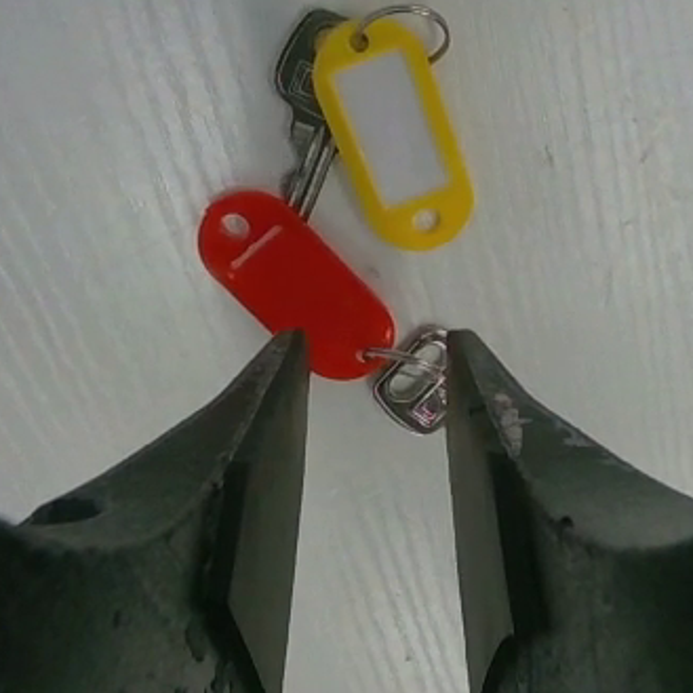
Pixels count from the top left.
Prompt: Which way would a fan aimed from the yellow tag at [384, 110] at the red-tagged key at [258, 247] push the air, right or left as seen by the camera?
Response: left

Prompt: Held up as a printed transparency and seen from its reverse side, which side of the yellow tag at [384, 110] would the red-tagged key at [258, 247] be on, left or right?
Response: right

